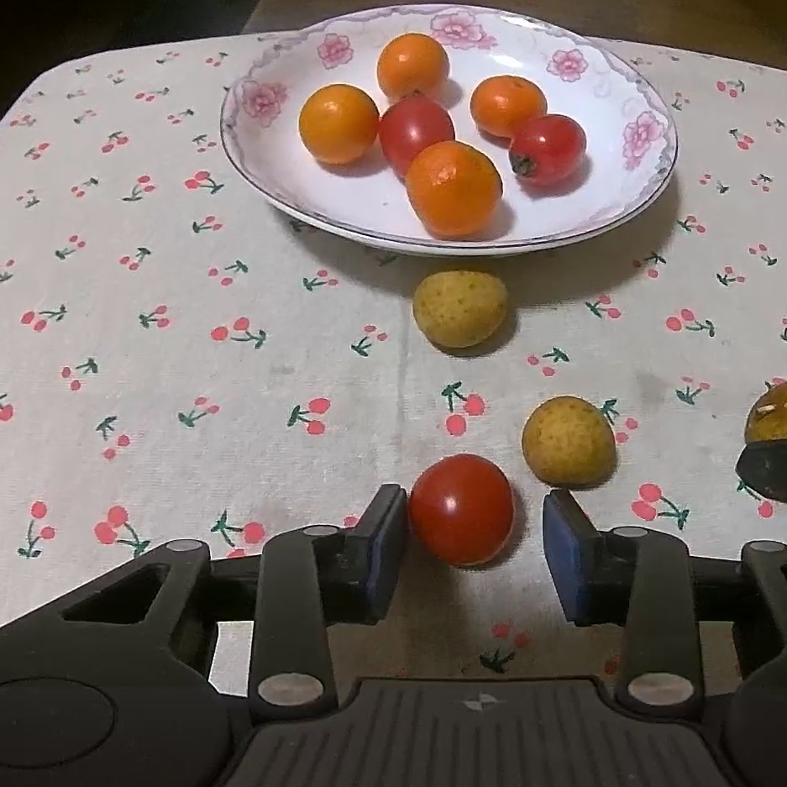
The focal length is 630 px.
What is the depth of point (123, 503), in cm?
16.1
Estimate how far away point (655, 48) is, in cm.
33.4
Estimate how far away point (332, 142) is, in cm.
22.6
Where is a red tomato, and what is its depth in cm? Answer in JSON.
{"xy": [462, 510], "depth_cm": 14.3}
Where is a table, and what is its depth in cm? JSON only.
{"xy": [60, 314], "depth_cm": 19.4}
